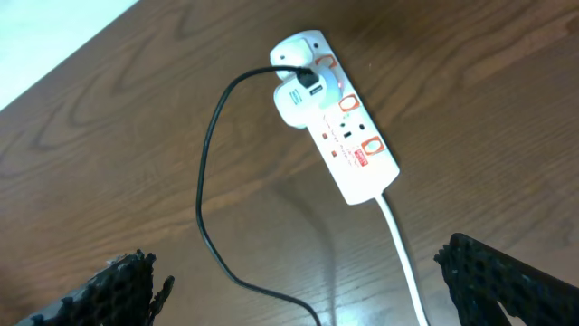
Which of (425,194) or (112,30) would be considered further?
(112,30)

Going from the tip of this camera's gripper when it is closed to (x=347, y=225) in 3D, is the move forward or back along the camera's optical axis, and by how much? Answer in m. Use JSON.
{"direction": "forward", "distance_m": 0.242}

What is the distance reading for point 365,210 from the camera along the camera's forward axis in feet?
1.089

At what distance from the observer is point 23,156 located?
51.2cm

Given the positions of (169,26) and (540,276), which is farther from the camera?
(169,26)

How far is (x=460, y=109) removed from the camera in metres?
0.309

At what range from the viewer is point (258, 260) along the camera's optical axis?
1.207ft

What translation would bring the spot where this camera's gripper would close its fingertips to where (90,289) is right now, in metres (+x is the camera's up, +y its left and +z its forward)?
(0.003, 0.048, -0.023)

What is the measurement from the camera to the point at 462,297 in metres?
0.083

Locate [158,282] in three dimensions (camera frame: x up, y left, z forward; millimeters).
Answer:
(-171, 180, 411)

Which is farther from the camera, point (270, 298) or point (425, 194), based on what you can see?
point (270, 298)

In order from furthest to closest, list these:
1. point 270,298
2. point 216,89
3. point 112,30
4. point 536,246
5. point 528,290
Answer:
1. point 112,30
2. point 216,89
3. point 270,298
4. point 536,246
5. point 528,290

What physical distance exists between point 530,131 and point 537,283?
0.985ft

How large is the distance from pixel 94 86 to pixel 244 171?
302 mm

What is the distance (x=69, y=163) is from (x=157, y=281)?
0.249 meters

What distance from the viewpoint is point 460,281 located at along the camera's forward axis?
0.272ft

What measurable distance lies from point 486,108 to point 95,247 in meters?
0.557

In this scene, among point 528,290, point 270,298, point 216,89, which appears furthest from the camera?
point 216,89

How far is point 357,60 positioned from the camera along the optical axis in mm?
345

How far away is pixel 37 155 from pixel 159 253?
299 mm

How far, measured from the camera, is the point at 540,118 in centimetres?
28.6

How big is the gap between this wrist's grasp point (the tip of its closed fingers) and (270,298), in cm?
29.7

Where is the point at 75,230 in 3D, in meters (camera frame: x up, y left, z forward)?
(-0.110, 0.337, 0.465)

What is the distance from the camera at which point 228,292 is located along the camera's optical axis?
14.86 inches

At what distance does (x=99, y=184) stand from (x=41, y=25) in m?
0.244

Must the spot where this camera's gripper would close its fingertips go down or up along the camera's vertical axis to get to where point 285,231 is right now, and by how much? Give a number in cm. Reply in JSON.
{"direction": "down", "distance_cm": 5.0}

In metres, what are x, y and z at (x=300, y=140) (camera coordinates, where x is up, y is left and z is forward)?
(0.025, -0.017, 0.360)
